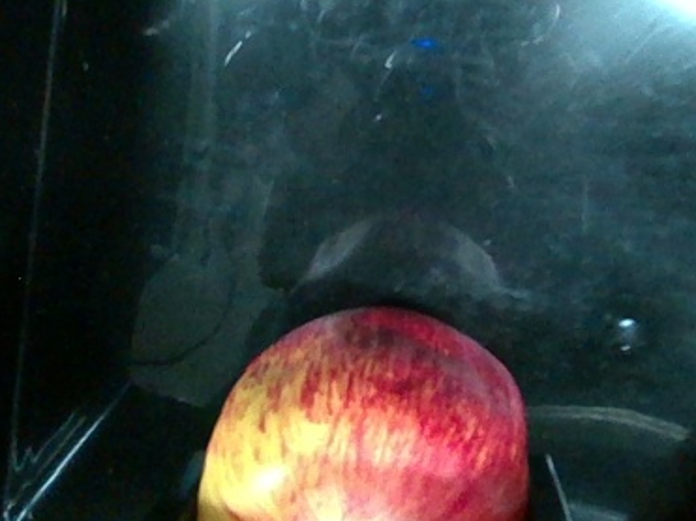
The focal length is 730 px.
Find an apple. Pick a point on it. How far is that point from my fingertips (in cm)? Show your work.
Where the fingertips would meet: pixel (369, 511), depth ≈ 16.4 cm
Apple: pixel (361, 508), depth ≈ 12.3 cm
Forward = object depth - fingertip depth = 12.3 - 16.4 = -4.1 cm
Right of the fingertips ≈ 0.1 cm
Down from the fingertips ≈ -1.6 cm
Straight-line distance = √(forward² + right² + down²) = √((-4.1)² + 0.1² + (-1.6)²) = 4.4 cm
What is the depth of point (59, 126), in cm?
17.3
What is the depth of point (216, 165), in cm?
17.3
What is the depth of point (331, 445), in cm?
12.6
